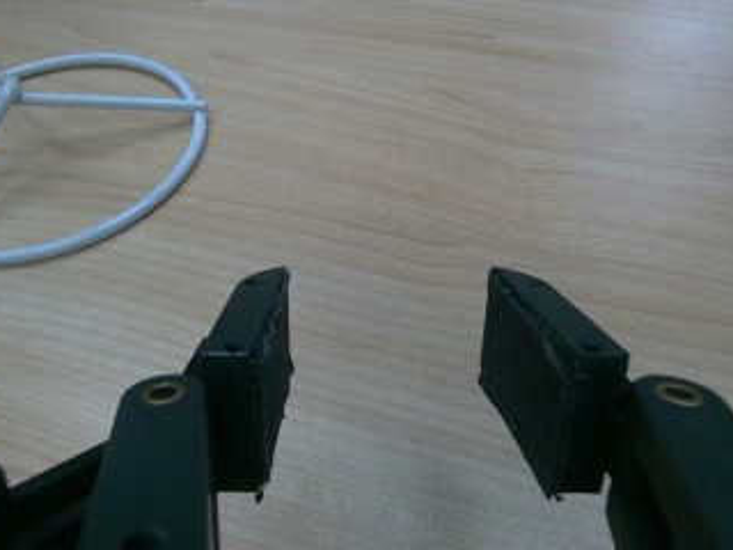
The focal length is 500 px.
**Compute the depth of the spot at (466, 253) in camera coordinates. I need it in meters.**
0.180m.

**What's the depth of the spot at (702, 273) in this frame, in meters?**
0.176m.

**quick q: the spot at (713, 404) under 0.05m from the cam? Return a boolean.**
False

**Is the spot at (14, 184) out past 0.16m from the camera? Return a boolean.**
True

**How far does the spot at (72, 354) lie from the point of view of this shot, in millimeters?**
153mm.

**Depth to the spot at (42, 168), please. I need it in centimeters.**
20.5cm.

